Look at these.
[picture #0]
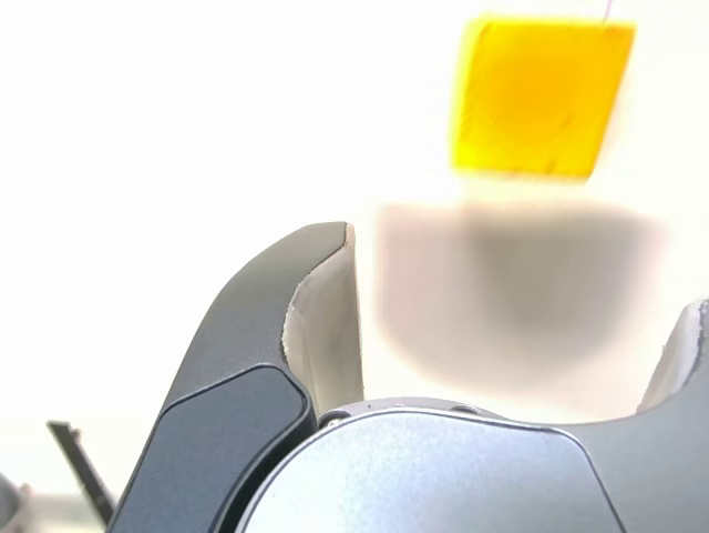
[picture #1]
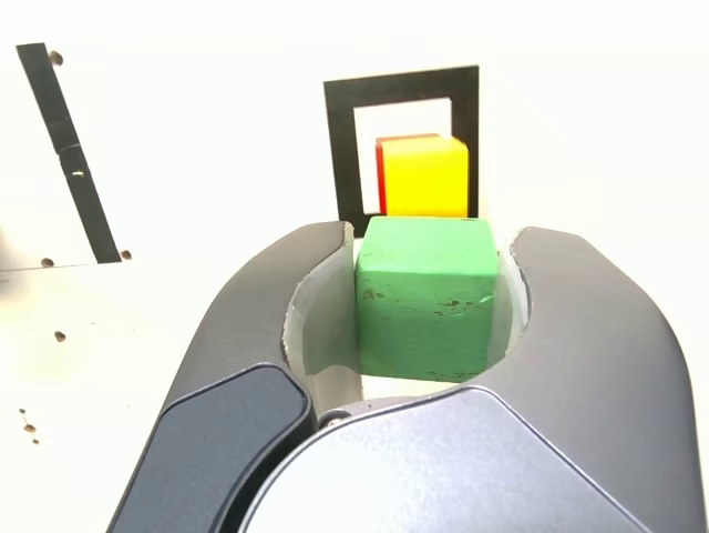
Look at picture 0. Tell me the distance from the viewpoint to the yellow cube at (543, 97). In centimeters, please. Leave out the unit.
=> 11.7
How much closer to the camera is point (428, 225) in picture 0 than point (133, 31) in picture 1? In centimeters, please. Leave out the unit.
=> 8.6
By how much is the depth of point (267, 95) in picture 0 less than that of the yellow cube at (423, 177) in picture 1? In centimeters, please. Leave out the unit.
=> 4.9
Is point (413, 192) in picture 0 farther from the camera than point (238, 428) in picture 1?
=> Yes.
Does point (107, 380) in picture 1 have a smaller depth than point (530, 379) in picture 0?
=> No.
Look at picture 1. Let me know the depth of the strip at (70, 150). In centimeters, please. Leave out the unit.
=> 29.6
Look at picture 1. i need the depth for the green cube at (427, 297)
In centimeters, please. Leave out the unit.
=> 11.3
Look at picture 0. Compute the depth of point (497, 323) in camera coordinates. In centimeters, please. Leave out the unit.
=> 19.6
